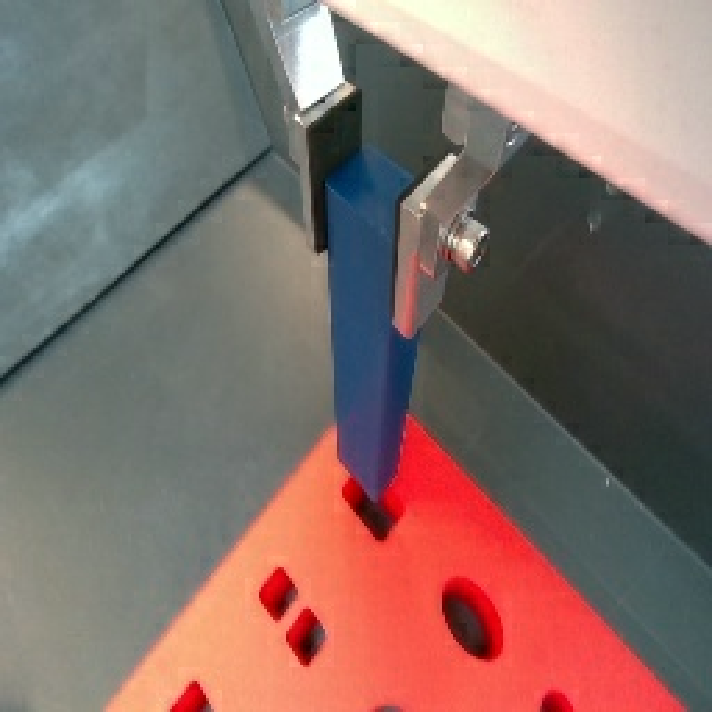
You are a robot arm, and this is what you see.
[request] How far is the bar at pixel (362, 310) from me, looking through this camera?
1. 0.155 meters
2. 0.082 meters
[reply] 1.
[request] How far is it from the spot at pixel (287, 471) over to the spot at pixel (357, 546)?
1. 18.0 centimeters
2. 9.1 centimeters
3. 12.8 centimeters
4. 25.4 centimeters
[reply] 2.
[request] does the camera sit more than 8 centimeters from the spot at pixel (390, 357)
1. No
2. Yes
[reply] 2.
